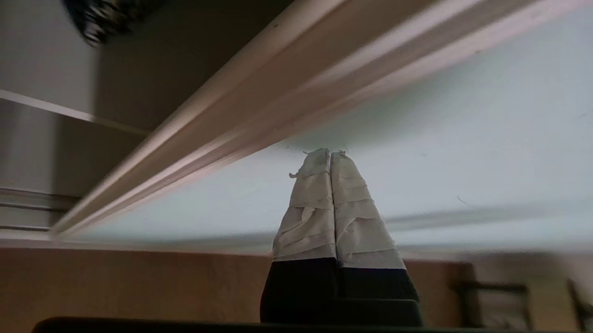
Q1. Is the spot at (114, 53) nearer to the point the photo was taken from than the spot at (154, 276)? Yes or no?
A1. Yes.

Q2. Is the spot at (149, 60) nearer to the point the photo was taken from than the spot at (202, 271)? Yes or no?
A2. Yes.

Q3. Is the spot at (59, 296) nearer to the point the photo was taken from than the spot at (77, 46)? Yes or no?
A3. No.

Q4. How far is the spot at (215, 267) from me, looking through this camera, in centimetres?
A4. 89.6 cm.

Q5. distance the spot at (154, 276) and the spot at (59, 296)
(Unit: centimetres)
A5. 19.4 cm.

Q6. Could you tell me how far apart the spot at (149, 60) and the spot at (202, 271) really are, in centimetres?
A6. 67.3 cm.

